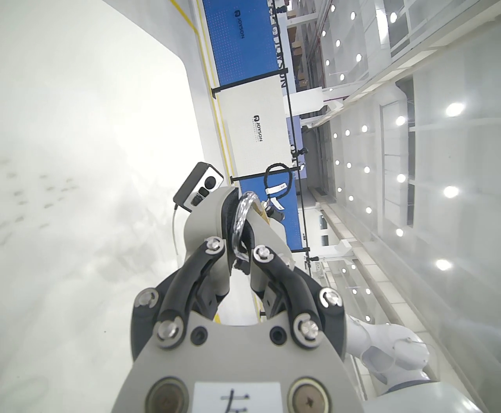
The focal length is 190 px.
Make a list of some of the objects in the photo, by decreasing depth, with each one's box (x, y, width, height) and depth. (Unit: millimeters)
- blue barrier panel: [239, 172, 64, 78], 3010 mm
- white barrier panel: [218, 75, 74, 101], 2608 mm
- blue barrier panel: [203, 0, 76, 86], 2330 mm

